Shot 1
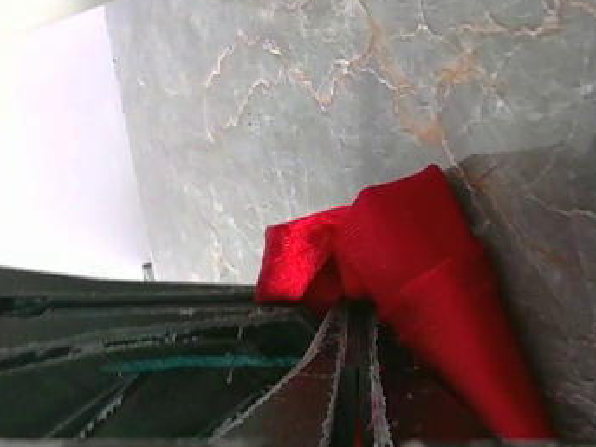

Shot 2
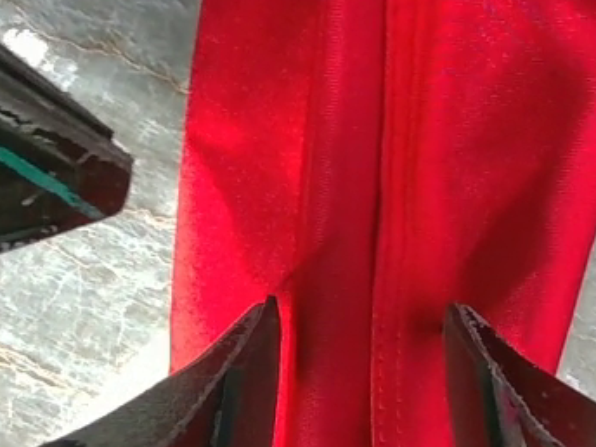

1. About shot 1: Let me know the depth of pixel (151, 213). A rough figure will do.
Roughly 56 centimetres.
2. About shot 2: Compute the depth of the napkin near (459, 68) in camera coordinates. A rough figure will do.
Roughly 13 centimetres.
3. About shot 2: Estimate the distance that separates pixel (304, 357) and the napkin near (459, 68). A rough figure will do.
Roughly 7 centimetres.
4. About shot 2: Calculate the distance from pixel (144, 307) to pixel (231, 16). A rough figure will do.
Roughly 8 centimetres.
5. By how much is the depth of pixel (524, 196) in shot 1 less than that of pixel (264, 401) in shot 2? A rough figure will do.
2 centimetres.
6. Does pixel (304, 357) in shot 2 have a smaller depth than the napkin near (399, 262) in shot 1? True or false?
False.
